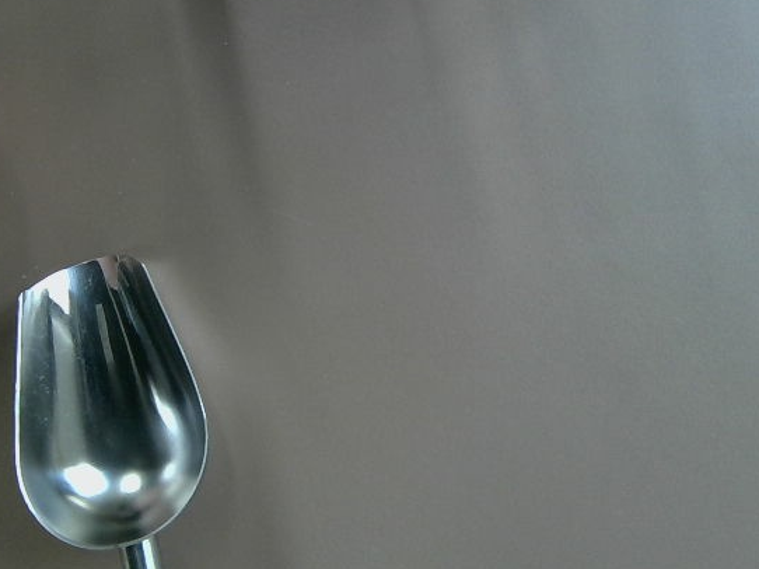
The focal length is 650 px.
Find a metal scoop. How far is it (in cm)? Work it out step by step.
Pixel: (111, 416)
Edges: (110, 257), (110, 547)
Apparent size = 547 - 257 = 290 px
Real size ≈ 14.8 cm
Depth = focal length · real size / apparent size = 650 · 14.8 / 290 = 33.2 cm
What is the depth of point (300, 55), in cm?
36.5
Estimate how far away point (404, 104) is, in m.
0.36
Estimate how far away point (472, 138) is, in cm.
36.0
